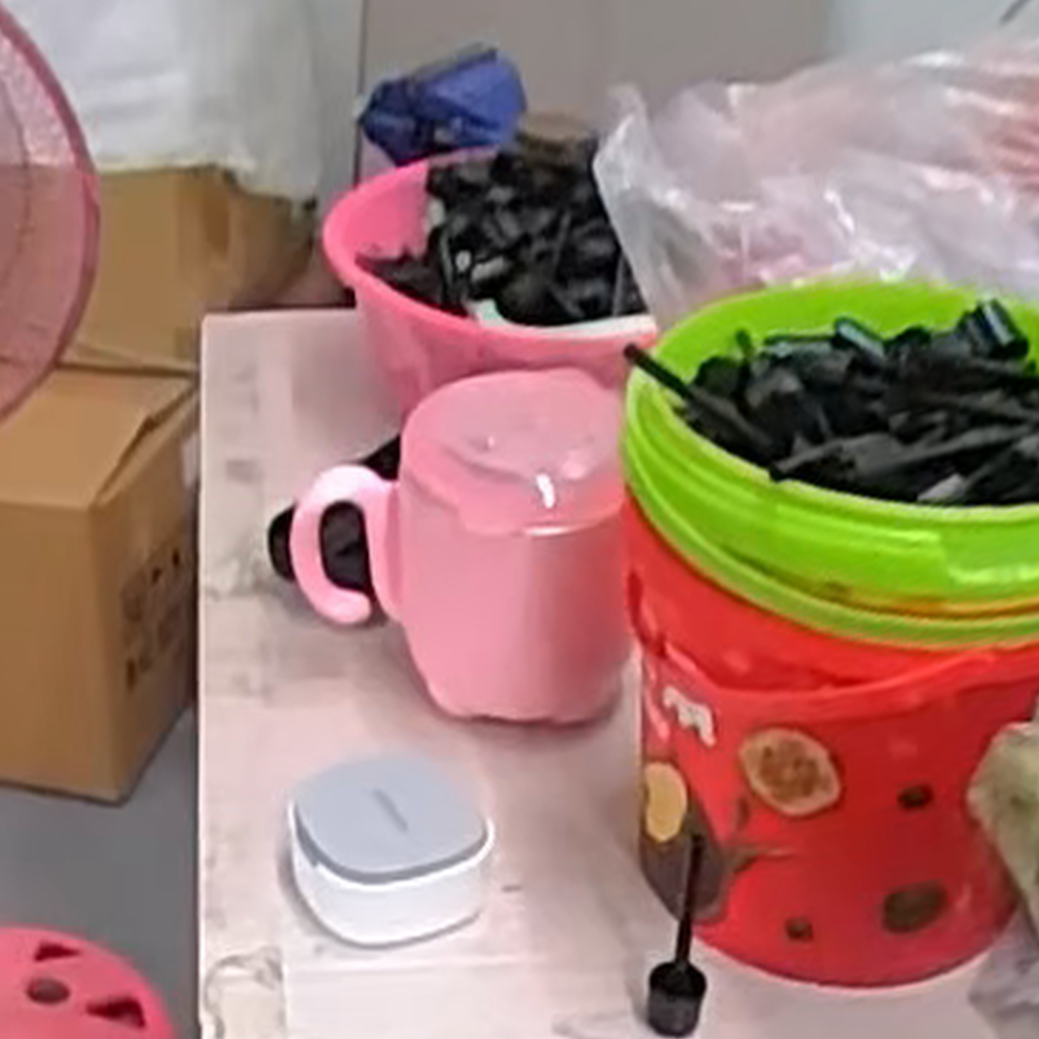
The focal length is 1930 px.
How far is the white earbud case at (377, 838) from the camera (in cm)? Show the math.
Edges: (285, 849), (493, 849)
Physical size ≈ 6.0 cm
Size in pixels = 493 - 285 = 208 px
Depth = focal length * physical size / size in pixels = 1930 * 6.0 / 208 = 55.7 cm
